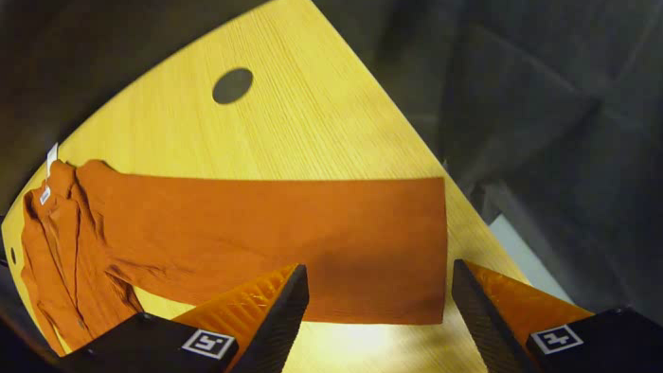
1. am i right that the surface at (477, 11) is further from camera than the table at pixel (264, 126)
Yep
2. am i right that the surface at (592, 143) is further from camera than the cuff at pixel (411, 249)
Yep
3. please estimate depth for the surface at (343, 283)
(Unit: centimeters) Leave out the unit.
22.8
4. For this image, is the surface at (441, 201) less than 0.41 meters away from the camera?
Yep
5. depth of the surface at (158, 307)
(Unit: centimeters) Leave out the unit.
26.5
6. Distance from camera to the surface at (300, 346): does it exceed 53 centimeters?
Nope
